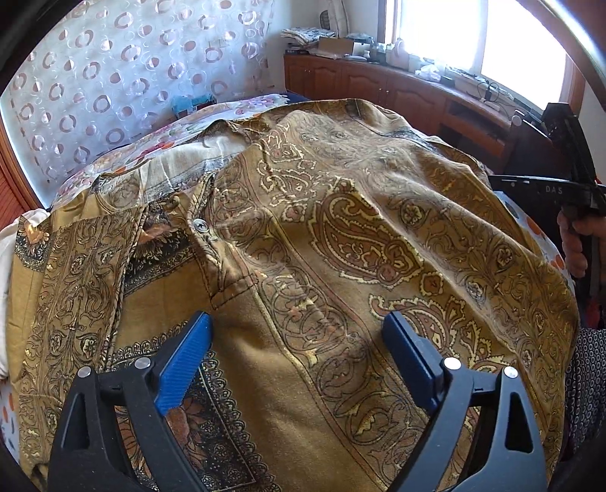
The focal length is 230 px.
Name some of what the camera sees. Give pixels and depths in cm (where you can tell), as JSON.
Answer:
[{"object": "golden paisley shirt", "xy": [341, 235], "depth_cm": 14.6}, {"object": "wooden cabinet", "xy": [379, 83], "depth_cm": 109.1}, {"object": "pale pillow", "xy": [6, 242]}]

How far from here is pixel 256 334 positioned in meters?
0.106

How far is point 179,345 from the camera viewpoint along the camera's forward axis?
80 mm

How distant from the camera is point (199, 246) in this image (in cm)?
12.7

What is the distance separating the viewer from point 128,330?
10.8cm

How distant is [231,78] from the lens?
1.457 meters

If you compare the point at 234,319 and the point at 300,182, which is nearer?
the point at 234,319

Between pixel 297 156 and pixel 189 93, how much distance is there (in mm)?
1879

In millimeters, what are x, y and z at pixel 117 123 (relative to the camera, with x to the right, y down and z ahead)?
(-1364, -994, 1164)

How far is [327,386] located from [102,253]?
0.610 ft

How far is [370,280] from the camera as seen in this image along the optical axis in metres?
0.131

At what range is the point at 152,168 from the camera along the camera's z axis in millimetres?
197

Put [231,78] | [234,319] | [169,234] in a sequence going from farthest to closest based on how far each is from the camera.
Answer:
[231,78]
[169,234]
[234,319]

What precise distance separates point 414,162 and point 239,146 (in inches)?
7.14

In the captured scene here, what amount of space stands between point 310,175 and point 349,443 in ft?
0.580

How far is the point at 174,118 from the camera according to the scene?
144.5 centimetres

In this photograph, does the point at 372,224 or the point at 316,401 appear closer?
the point at 316,401

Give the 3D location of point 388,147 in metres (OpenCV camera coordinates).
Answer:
(0.093, -0.110, 0.209)
